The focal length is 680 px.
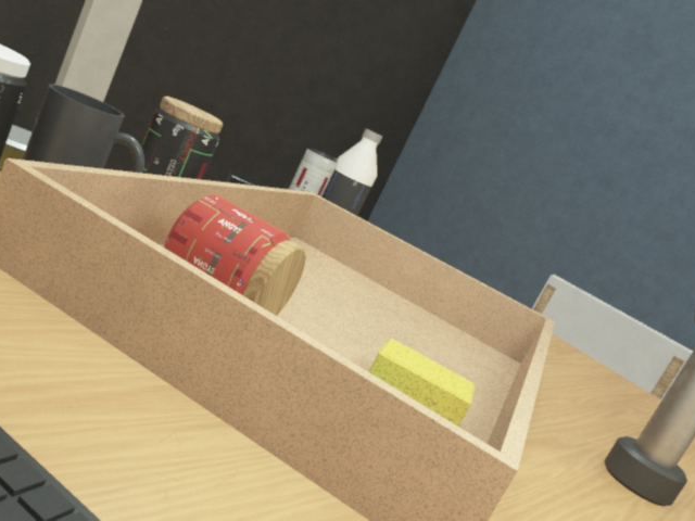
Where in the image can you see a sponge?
(424, 381)

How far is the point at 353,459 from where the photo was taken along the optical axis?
40.8 cm

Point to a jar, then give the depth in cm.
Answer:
(238,251), 56.1 cm

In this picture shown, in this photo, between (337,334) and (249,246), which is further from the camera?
(337,334)

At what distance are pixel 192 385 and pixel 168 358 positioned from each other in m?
0.024

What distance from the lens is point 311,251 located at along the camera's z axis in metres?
1.008

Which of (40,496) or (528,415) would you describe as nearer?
(40,496)

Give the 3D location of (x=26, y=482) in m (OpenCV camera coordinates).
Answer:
(-0.133, 0.092, 0.278)

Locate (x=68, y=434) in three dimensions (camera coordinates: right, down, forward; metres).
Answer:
(-0.144, 0.090, 0.348)

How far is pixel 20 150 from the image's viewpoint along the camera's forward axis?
692 mm

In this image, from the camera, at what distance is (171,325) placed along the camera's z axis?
1.456ft

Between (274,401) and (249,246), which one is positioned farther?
(249,246)

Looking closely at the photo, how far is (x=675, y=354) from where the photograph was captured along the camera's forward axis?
176.4cm

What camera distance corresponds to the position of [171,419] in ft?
1.338

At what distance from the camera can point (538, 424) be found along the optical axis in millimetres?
738

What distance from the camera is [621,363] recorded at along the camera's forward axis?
72.52 inches

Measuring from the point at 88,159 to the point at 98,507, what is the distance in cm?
40.3

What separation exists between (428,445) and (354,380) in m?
0.056

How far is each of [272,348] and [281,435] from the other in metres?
0.054
